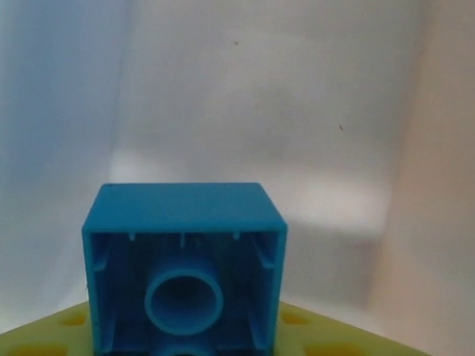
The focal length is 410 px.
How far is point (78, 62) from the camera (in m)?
0.106
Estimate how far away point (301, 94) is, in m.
0.136
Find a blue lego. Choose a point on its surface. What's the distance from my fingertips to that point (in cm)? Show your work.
Where the fingertips would meet: pixel (183, 321), depth ≈ 9.3 cm
Blue lego: pixel (184, 258), depth ≈ 6.8 cm
Forward = object depth − fingertip depth = 6.8 − 9.3 = -2.5 cm
Right of the fingertips ≈ 0.0 cm
Down from the fingertips ≈ -2.0 cm
Straight-line distance = √(forward² + right² + down²) = √((-2.5)² + 0.0² + (-2.0)²) = 3.2 cm
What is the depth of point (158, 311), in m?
0.068
